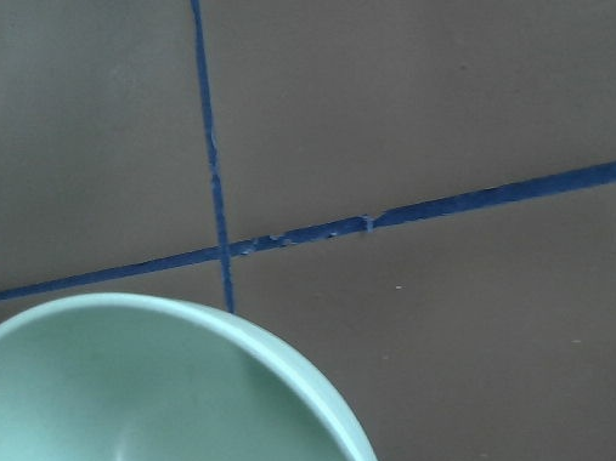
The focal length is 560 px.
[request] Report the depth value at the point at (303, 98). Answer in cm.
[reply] 37.9cm
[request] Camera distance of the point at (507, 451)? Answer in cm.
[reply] 29.3cm
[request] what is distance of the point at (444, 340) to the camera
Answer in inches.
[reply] 12.4in
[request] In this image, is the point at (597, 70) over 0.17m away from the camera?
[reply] yes
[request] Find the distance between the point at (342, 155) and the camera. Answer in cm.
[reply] 36.0cm
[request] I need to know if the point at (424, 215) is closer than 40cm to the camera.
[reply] yes
